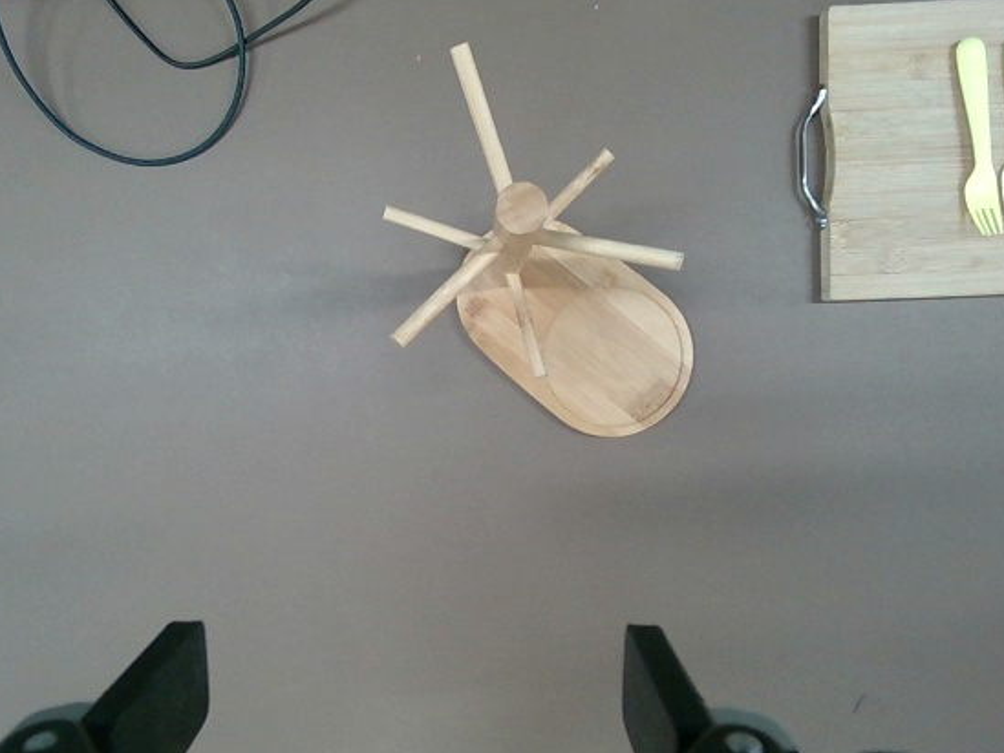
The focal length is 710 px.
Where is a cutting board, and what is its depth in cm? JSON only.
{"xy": [898, 240], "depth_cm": 58.6}
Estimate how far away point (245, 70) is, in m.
0.61
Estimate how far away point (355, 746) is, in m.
0.65
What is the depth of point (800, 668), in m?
0.63
